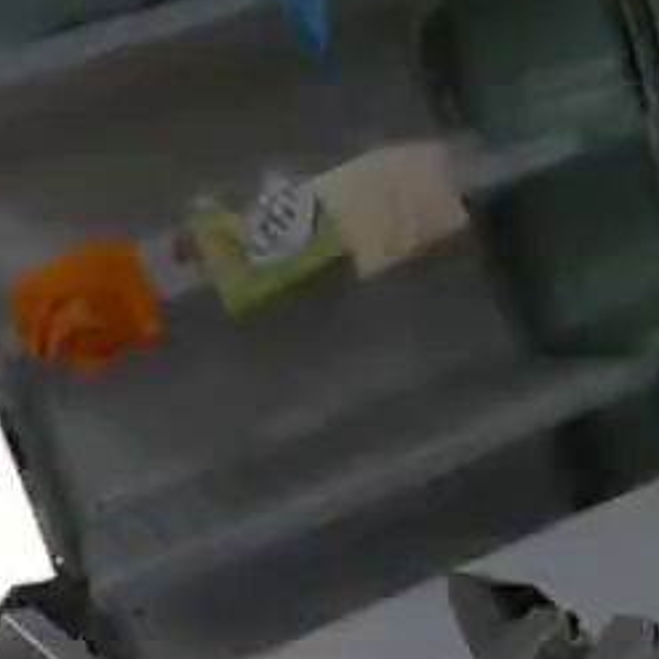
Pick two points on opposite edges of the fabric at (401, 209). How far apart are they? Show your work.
Actual size ≈ 15.0 cm
Edges: (373, 153), (421, 248)
Size in the image = √((421 − 373)² + (248 − 153)²) = 106 px
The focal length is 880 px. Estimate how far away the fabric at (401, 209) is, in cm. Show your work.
Depth = focal length × actual size ÷ size in the image = 880 × 15.0 ÷ 106 = 124.5 cm
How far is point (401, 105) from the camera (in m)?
1.64
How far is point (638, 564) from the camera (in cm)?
59.0
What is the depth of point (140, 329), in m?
1.15
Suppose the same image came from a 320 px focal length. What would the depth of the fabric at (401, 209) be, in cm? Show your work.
Depth = focal length × actual size ÷ size in the image = 320 × 15.0 ÷ 106 = 45.3 cm
